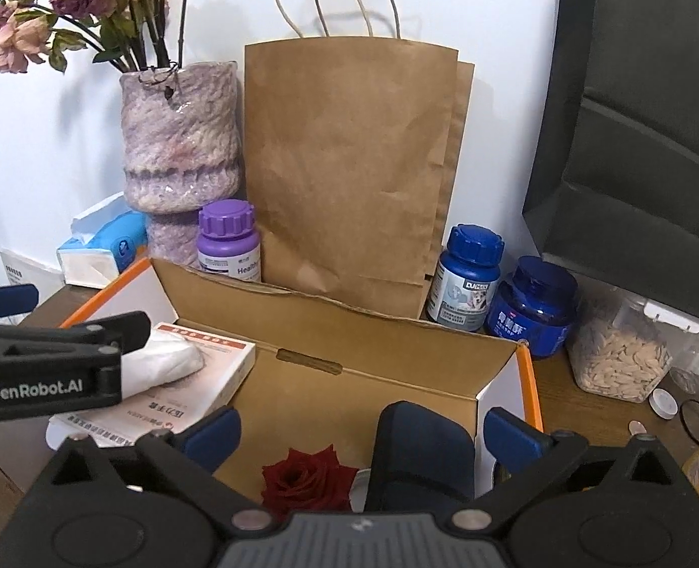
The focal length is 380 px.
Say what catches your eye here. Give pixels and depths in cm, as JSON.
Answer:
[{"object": "red rose", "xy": [307, 477], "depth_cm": 18.7}, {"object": "cardboard box", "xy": [362, 340], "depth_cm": 28.9}]

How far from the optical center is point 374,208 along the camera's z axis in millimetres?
318

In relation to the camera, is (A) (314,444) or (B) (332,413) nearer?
(A) (314,444)

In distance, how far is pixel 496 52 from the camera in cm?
28.6

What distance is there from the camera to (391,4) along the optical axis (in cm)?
29.1

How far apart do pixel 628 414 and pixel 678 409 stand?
0.314ft

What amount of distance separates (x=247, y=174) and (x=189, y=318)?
6.24 inches

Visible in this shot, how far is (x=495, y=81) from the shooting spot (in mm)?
301

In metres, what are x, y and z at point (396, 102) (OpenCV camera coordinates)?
(0.036, -0.147, 0.276)

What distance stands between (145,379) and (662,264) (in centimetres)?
38.7

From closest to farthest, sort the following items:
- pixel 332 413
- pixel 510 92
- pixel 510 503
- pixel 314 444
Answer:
pixel 510 503 → pixel 314 444 → pixel 332 413 → pixel 510 92

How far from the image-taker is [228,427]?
111 mm

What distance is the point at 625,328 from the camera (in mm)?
265

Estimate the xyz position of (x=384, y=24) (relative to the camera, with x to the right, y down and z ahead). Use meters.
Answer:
(0.031, -0.257, 0.304)

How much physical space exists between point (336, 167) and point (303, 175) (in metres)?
0.035

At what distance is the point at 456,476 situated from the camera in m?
0.194

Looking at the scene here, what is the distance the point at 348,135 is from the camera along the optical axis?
0.299 m
